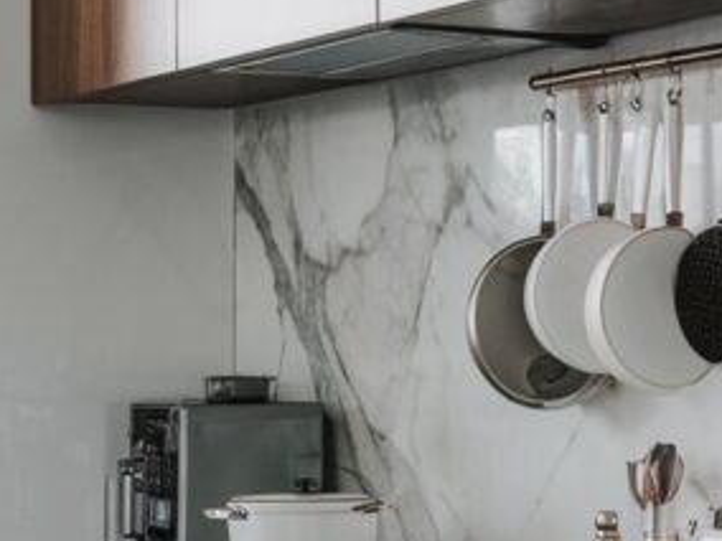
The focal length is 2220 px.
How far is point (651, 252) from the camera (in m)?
2.684
